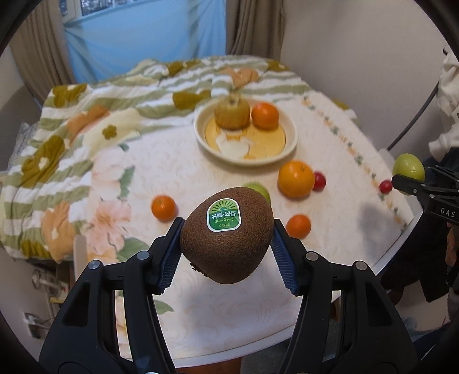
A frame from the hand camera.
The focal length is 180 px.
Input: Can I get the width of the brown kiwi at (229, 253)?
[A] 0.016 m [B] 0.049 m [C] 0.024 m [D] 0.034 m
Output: [B]
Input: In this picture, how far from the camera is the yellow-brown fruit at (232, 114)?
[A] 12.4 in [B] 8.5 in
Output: [A]
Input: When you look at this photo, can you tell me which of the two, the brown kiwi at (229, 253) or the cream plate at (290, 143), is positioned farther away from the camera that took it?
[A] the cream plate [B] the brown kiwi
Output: [A]
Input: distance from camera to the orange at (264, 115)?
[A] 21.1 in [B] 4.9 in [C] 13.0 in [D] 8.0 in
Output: [C]
